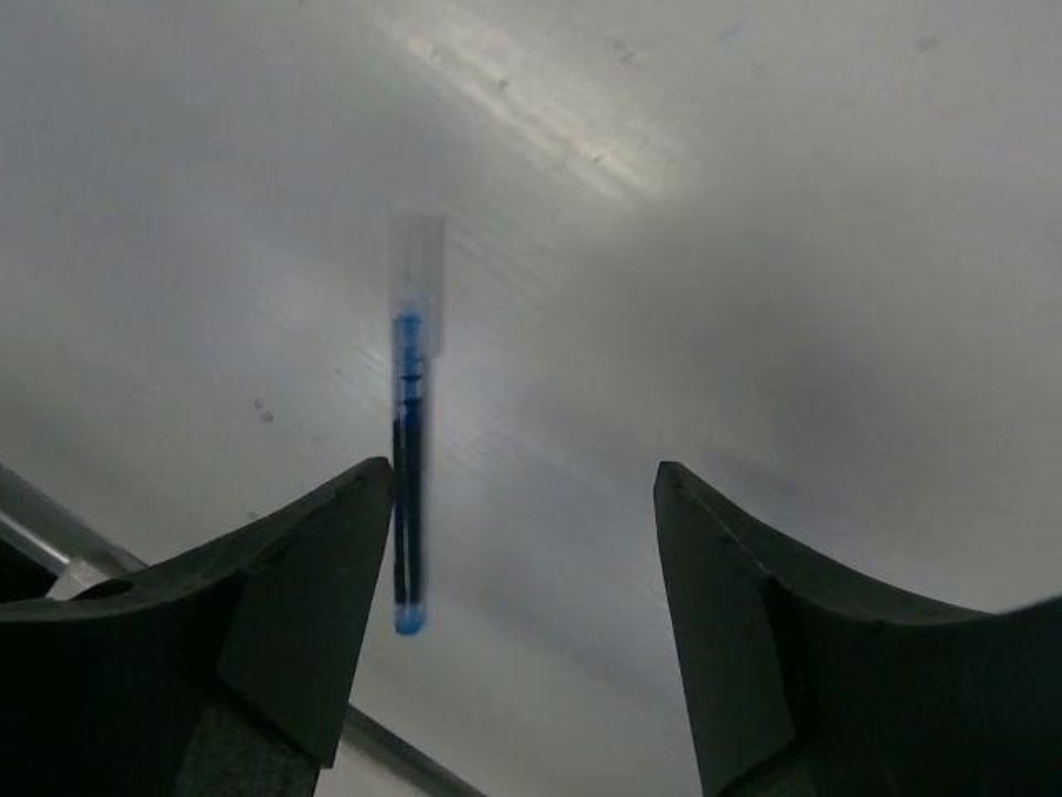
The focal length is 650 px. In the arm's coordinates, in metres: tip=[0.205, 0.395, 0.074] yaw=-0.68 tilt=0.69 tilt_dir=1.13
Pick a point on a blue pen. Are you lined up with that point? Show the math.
Blue pen: pixel (418, 233)
Where the gripper would land if lowered straight down: (562, 418)
Error right in the picture ≈ -0.044 m
Error up in the picture ≈ 0.056 m
Picture right, in the arm's axes = (cos(yaw), sin(yaw)) = (cos(-0.68), sin(-0.68)) = (0.778, -0.629)
Picture up, in the arm's axes = (-sin(yaw), cos(yaw)) = (0.629, 0.778)
Move = error right × picture right + error up × picture up = -0.044 × (0.778, -0.629) + 0.056 × (0.629, 0.778) = (0.001, 0.071) m
Goal = tip + move = (0.205, 0.395) + (0.001, 0.071) = (0.206, 0.466) m
Distance to move = √(0.001² + 0.071²) = 0.071 m
Lined up (within 0.02 m)? 0.071 ≥ 0.02, so no
